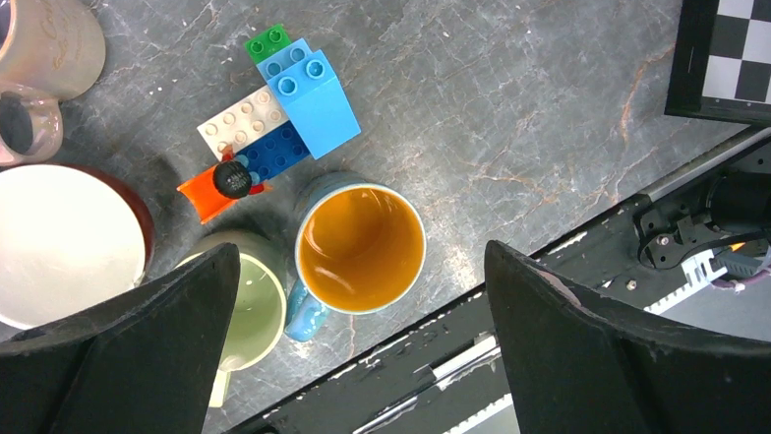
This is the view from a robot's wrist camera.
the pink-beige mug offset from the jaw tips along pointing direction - 131 millimeters
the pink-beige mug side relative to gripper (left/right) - left
